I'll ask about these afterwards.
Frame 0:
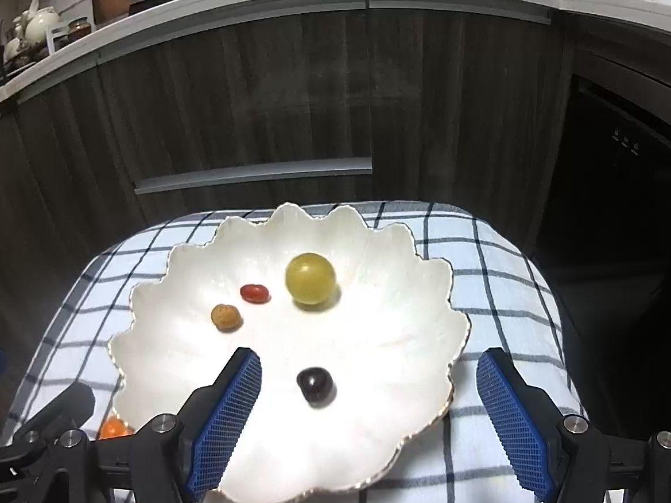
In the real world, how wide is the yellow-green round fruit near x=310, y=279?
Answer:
46 mm.
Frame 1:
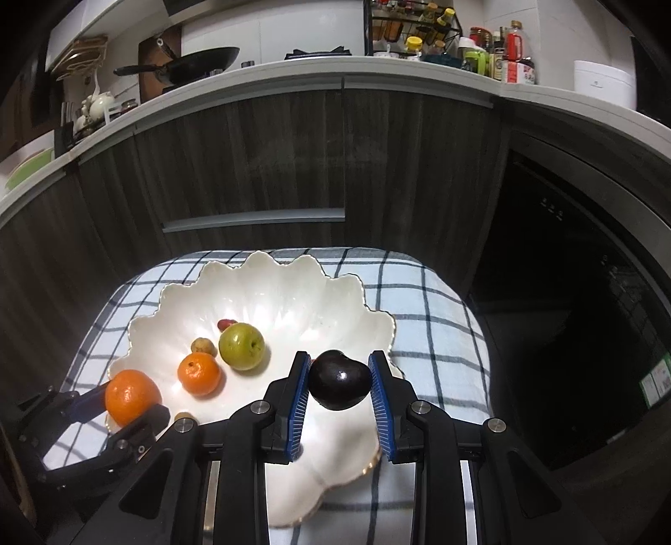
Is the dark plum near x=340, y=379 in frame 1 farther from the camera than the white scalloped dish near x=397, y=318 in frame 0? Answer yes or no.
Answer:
No.
